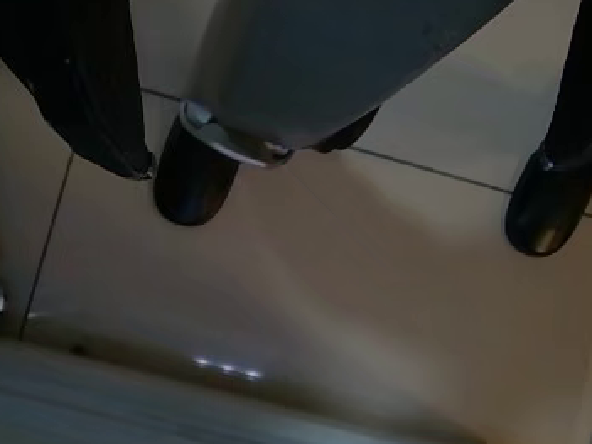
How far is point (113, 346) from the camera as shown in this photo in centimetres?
60.0

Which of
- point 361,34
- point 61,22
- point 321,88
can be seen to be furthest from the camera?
point 321,88

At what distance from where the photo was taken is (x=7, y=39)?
7.8cm

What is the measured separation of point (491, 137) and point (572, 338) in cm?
21.1

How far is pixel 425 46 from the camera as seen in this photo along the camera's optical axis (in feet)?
0.539

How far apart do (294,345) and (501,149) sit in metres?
0.277

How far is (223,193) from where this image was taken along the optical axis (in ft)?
2.019

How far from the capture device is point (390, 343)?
62.8 centimetres

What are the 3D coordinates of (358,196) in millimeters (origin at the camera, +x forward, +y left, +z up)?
(638, -59, 22)

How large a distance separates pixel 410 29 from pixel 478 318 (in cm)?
52.2

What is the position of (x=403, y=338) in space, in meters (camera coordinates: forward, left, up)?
(0.630, -0.102, -0.111)

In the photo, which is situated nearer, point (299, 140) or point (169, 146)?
point (299, 140)

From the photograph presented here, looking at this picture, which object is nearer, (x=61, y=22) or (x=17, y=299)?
(x=61, y=22)

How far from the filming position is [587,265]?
655 millimetres

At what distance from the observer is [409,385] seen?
0.626 metres

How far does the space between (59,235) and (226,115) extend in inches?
15.31

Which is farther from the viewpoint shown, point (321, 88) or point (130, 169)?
point (321, 88)

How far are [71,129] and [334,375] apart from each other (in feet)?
1.818

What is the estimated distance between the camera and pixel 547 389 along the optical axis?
640 millimetres

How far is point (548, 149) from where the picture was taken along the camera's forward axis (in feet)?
0.354

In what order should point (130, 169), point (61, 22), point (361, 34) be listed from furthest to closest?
point (361, 34), point (130, 169), point (61, 22)

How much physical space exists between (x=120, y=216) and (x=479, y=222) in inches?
13.39

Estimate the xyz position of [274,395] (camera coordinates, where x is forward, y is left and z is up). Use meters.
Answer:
(0.611, 0.020, -0.162)
